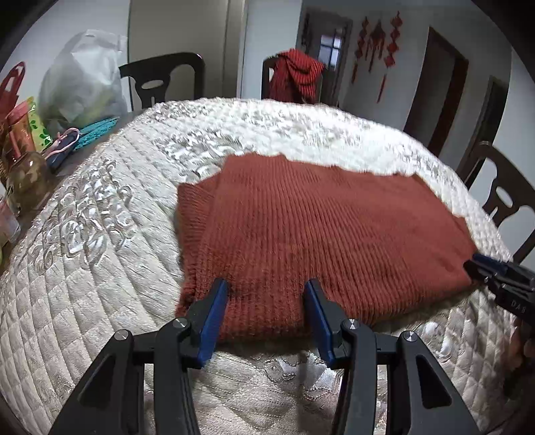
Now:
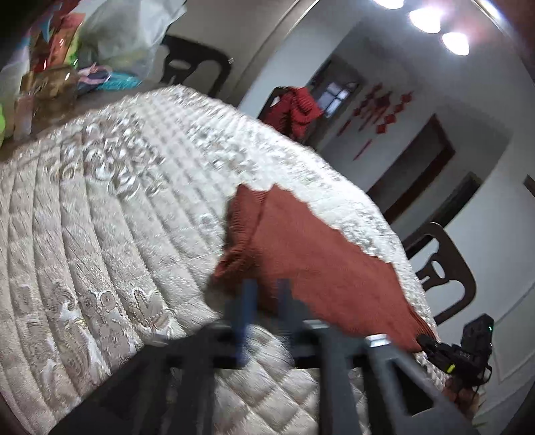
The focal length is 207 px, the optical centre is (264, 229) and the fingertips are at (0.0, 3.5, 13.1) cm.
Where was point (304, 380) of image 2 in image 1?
out of view
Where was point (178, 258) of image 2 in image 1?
[153, 326]
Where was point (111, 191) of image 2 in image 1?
[83, 263]
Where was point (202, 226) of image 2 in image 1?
[178, 271]
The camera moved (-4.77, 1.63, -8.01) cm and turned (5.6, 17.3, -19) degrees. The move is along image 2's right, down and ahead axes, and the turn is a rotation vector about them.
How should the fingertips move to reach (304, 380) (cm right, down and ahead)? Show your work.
Same point in image 1: out of view, so can't triangulate
Estimated depth ≈ 13.5 cm
Right of the camera ≈ 3.3 cm
Down from the camera ≈ 12.4 cm
From the fingertips = (right, down, depth) - fingertips = (3.3, 12.4, 13.5) - (0.0, 3.5, 13.1) = (3.3, 8.9, 0.4) cm
Between the fingers? no
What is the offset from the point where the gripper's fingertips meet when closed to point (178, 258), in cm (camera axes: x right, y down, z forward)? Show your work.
Same point in image 1: (153, 326)
Lens distortion: too large to triangulate
Estimated depth ≈ 15.5 cm
Right of the camera ≈ -6.9 cm
Down from the camera ≈ 2.3 cm
From the fingertips = (right, down, depth) - fingertips = (-6.9, 2.3, 15.5) - (0.0, 3.5, 13.1) = (-6.9, -1.2, 2.4) cm
Between the fingers? no
